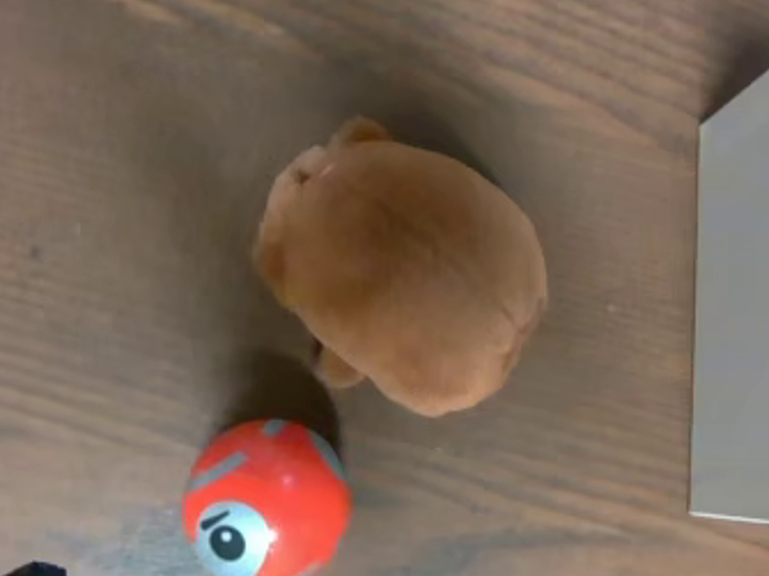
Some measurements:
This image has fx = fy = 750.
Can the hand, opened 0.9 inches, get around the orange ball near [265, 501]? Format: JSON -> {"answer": false}
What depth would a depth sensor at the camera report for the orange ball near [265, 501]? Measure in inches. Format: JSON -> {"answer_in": 9.4}
